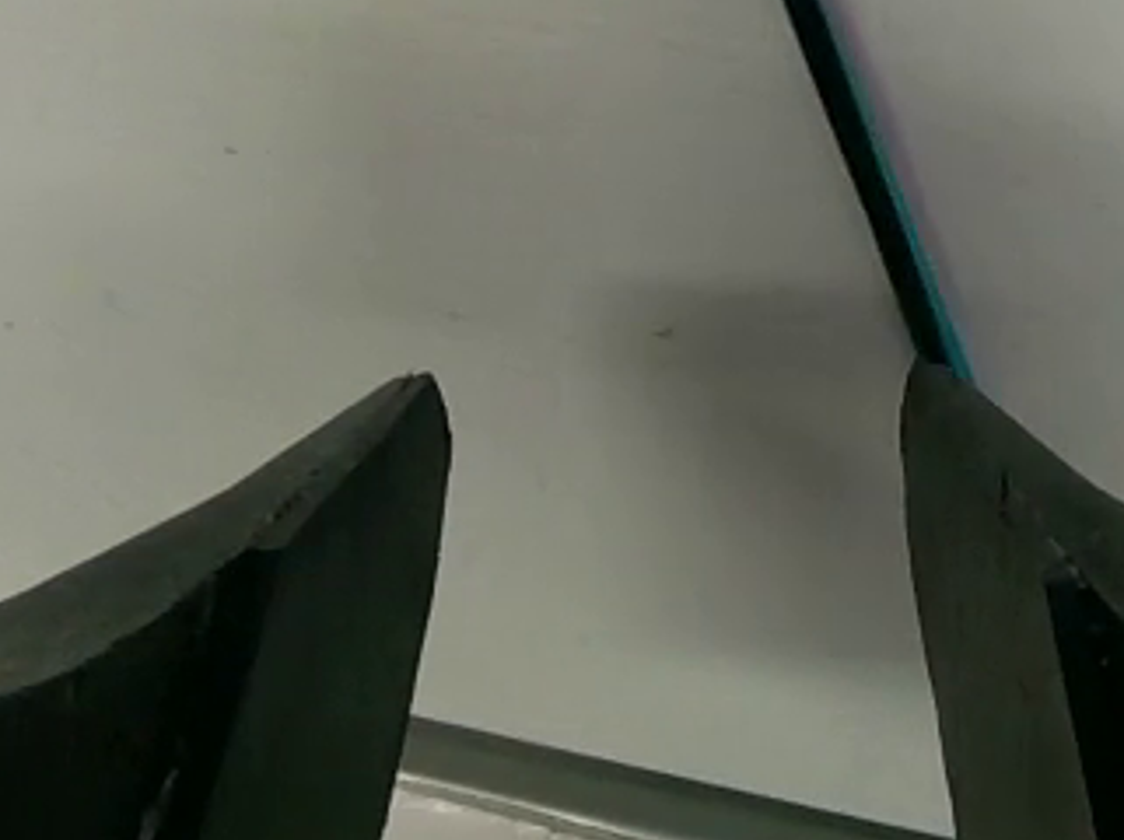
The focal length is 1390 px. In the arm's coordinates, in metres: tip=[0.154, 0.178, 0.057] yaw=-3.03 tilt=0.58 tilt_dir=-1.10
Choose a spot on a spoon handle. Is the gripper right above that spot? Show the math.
Spoon handle: at (880, 194)
Going straight down, the gripper lands at: (740, 284)
Offset right in the image ≈ 0.018 m
Offset up in the image ≈ 0.015 m
Image right, in the arm's axes = (cos(yaw), sin(yaw)) = (cos(-3.03), sin(-3.03)) = (-0.994, -0.111)
Image up, in the arm's axes = (-sin(yaw), cos(yaw)) = (0.111, -0.994)
Move = offset right × image right + offset up × image up = 0.018 × (-0.994, -0.111) + 0.015 × (0.111, -0.994) = (-0.016, -0.017) m
New position = tip + move = (0.154, 0.178) + (-0.016, -0.017) = (0.138, 0.161) m
Distance to move = √((-0.016)² + (-0.017)²) = 0.023 m
Lined up (within 0.02 m)? 0.023 ≥ 0.02, so no
